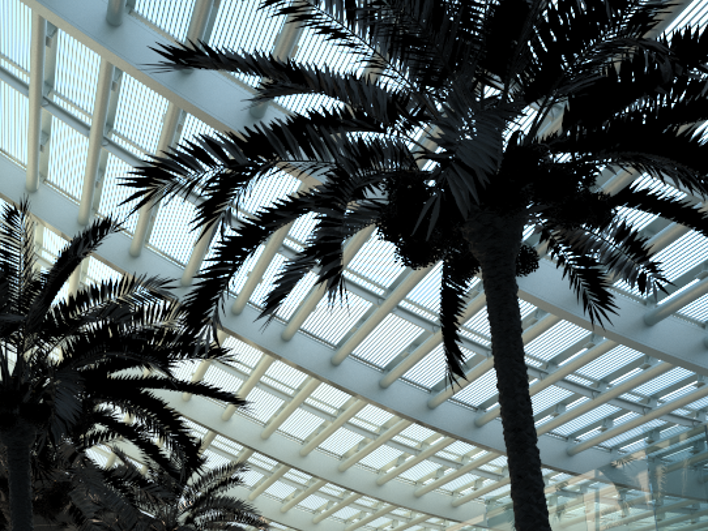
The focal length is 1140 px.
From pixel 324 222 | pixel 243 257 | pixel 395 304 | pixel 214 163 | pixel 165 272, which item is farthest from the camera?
pixel 165 272

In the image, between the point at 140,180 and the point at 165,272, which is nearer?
the point at 140,180

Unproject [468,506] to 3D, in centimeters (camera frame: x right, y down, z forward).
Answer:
(269, 568, 2647)

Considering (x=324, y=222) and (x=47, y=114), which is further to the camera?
(x=47, y=114)

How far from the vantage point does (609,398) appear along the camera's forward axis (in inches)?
702

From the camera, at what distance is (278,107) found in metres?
14.8

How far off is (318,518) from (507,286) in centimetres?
2371

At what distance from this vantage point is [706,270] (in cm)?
1390

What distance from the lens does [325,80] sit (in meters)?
8.14

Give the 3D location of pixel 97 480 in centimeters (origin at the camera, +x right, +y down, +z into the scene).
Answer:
(-373, 312, 1657)

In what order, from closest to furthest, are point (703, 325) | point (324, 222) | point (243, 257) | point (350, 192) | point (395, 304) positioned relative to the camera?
point (324, 222)
point (350, 192)
point (243, 257)
point (703, 325)
point (395, 304)

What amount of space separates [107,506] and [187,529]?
1.74m

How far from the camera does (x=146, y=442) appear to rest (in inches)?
546

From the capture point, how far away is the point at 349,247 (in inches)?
642

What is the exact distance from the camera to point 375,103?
27.1 feet

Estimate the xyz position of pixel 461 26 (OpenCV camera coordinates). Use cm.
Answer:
(71, -152, 779)

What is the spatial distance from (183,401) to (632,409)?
11024 millimetres

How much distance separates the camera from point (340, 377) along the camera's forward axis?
20199mm

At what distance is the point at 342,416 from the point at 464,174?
53.5ft

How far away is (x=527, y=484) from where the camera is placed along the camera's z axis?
7810 millimetres

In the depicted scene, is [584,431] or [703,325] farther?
[584,431]

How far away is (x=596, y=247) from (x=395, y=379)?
33.3 ft

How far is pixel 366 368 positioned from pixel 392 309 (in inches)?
123
